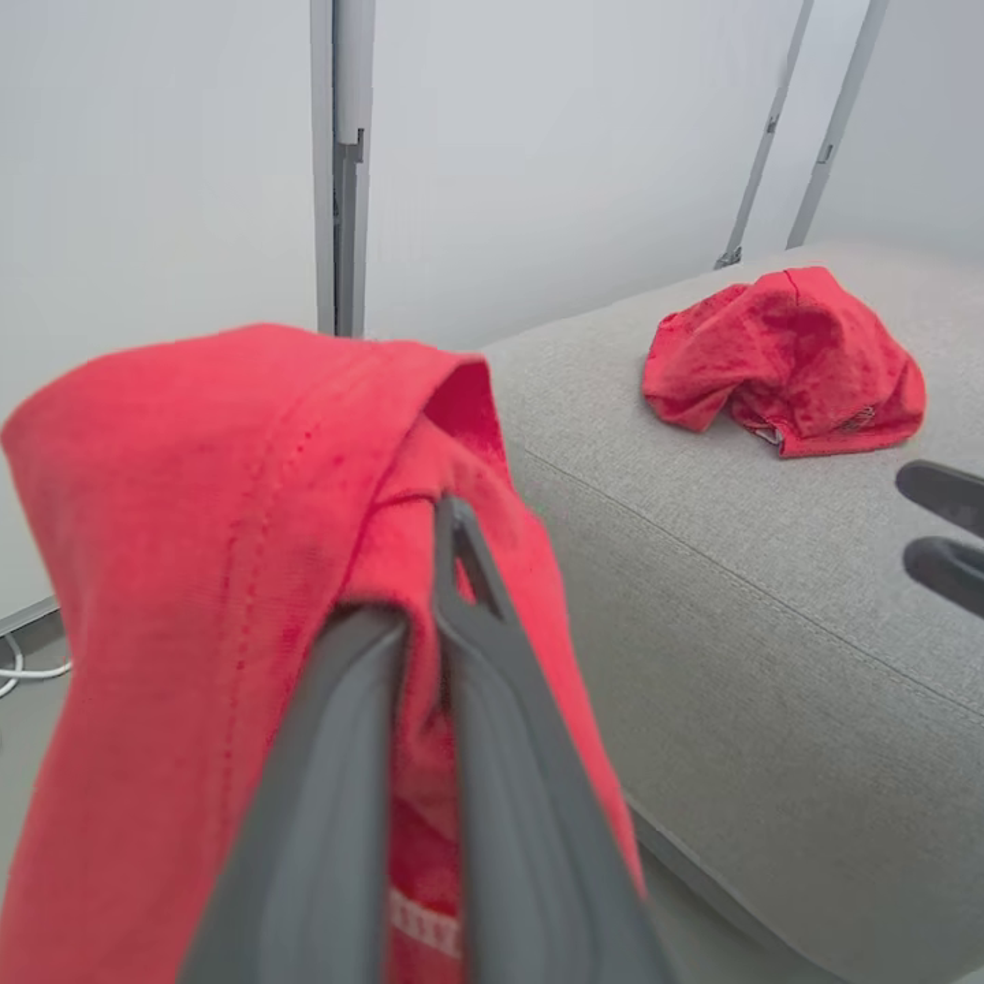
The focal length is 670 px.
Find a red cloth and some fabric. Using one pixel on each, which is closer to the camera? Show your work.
Red cloth: at (781, 350), depth ≈ 46.7 cm
Fabric: at (865, 760), depth ≈ 35.6 cm
Compare the depths: 35.6 < 46.7
Closer: fabric
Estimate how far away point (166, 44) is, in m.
0.545
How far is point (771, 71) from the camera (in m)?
1.247
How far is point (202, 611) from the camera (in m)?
0.084
